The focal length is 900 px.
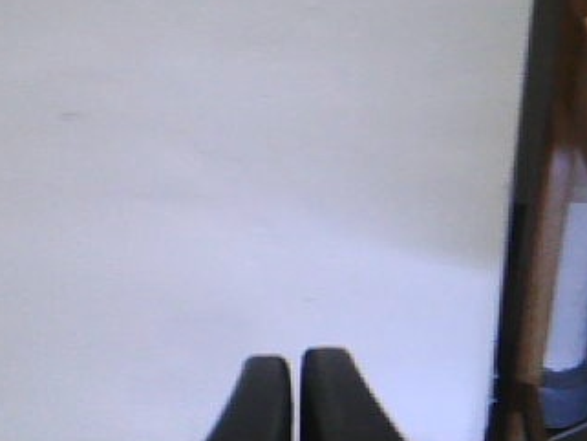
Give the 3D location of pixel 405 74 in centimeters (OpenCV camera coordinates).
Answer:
(10.6, -13.9, 85.5)

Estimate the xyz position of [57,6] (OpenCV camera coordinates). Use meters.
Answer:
(-0.223, -0.203, 0.854)

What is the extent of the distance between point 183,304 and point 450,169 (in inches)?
13.41

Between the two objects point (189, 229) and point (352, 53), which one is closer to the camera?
point (352, 53)

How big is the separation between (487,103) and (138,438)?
61.1cm

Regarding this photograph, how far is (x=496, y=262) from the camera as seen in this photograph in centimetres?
95.5

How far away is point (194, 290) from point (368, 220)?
8.52 inches

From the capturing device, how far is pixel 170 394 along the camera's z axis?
3.621ft

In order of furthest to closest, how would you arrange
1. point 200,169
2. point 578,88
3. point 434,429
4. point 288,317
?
point 434,429 → point 288,317 → point 200,169 → point 578,88

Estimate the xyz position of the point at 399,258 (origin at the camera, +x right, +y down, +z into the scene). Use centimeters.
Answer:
(11.3, 4.1, 96.6)

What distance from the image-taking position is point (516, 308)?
49.88 inches

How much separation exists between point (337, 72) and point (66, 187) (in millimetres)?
319

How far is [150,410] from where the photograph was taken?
44.13 inches

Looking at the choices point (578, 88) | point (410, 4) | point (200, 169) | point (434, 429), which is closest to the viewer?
point (410, 4)

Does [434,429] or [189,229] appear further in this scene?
[434,429]

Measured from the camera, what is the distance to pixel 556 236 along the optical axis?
1.167 m

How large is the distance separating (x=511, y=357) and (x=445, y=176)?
0.481 metres

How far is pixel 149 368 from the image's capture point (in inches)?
42.73

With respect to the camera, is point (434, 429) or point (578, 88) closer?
point (578, 88)

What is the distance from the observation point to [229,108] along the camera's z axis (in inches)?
35.16

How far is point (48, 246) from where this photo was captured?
100.5cm

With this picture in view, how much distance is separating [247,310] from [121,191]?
197 millimetres

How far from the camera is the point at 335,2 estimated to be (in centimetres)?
82.5
